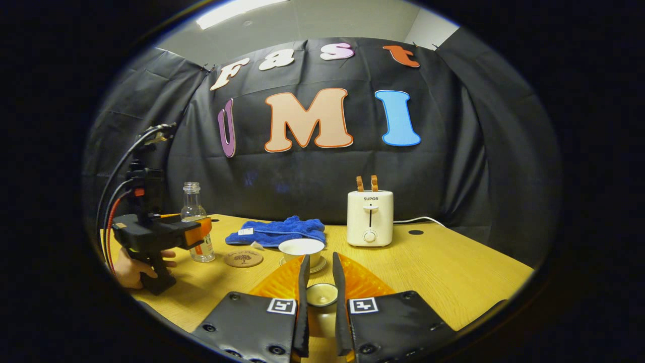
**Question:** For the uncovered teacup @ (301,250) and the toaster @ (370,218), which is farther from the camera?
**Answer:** the toaster

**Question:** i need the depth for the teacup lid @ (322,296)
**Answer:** approximately 3.6 in

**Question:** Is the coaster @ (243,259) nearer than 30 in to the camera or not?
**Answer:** yes

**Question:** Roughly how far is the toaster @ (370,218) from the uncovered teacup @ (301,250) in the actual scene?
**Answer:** approximately 7.8 in

